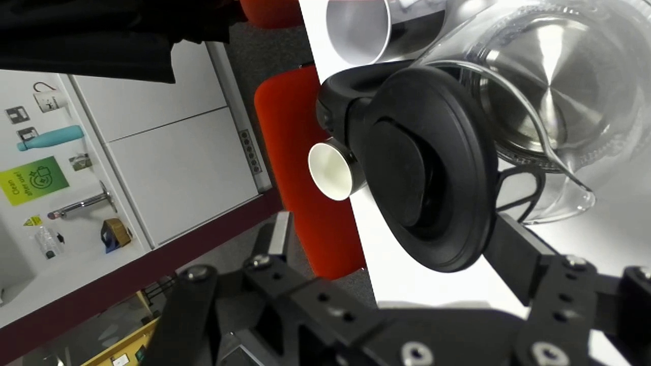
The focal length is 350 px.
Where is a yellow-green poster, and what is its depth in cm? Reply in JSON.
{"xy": [35, 181], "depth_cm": 195.4}
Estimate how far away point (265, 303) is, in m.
0.105
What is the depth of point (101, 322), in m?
4.902
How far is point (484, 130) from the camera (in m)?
0.167
